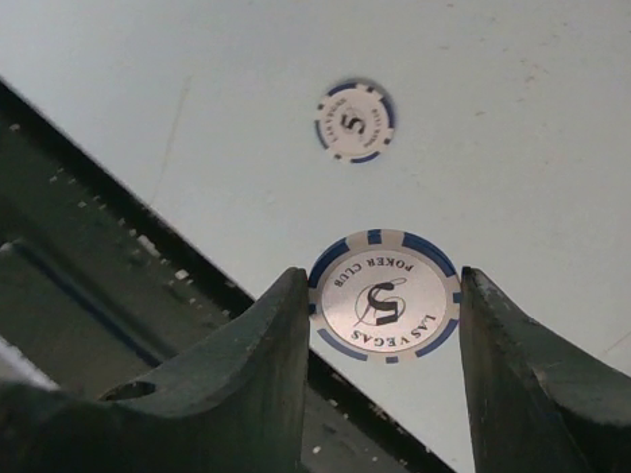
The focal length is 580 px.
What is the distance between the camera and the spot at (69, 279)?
36.2 centimetres
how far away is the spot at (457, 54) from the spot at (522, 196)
7.7 centimetres
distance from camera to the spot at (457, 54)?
26.8 centimetres
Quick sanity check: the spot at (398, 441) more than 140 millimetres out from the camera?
yes
